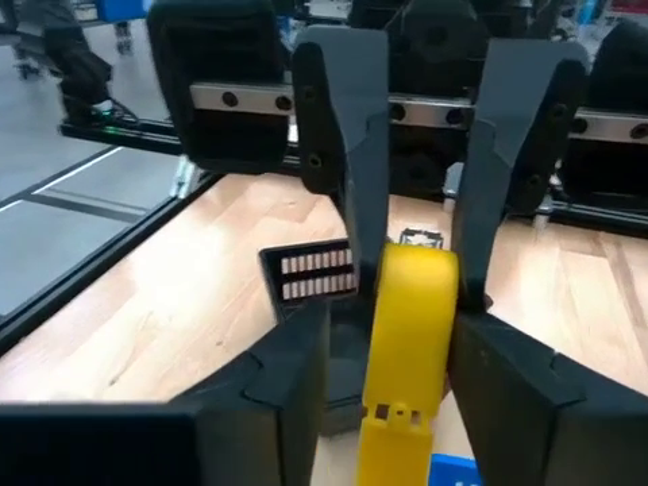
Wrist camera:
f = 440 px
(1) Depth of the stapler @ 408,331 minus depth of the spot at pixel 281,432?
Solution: 0.034 m
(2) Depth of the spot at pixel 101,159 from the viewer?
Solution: 2.397 m
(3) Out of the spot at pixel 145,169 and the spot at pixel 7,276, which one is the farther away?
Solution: The spot at pixel 145,169
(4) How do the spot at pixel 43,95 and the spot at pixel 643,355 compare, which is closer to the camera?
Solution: The spot at pixel 643,355
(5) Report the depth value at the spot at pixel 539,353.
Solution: 0.072 m
